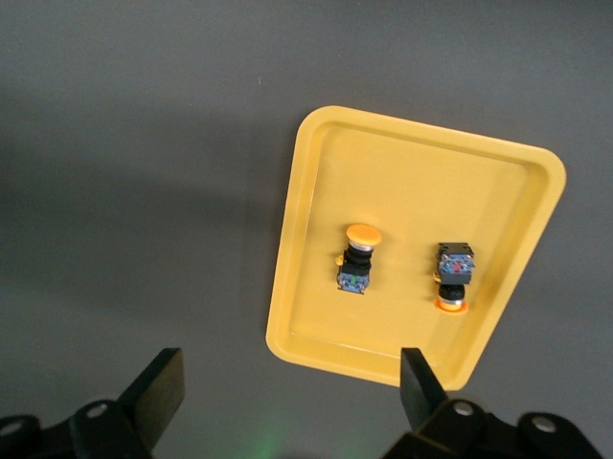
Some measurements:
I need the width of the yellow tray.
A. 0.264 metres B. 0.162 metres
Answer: A.
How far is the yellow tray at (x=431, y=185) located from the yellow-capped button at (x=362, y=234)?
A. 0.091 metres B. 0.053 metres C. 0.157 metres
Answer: A.
